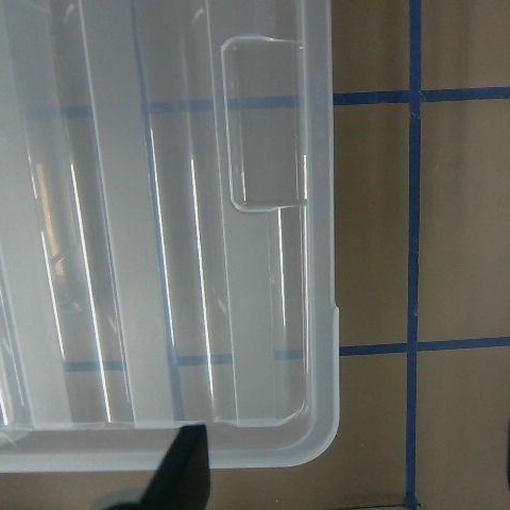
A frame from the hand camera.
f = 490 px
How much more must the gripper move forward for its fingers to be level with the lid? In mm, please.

Close to 287 millimetres.

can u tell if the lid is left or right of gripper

I'm going with left.

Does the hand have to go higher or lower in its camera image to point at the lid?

Up, as the camera sees it.

